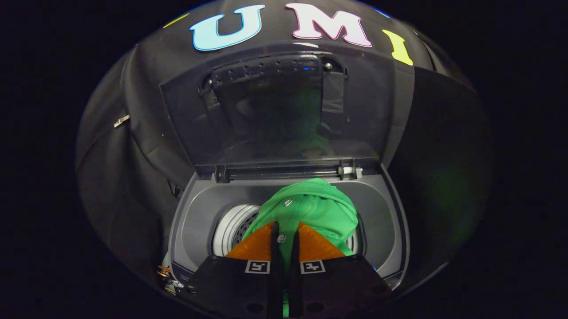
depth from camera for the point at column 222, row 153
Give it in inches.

9.3

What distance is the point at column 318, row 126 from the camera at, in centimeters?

20.0

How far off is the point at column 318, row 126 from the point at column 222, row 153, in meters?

0.167

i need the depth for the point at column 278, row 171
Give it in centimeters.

26.2

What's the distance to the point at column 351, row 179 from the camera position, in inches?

9.3

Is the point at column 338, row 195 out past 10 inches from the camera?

No.

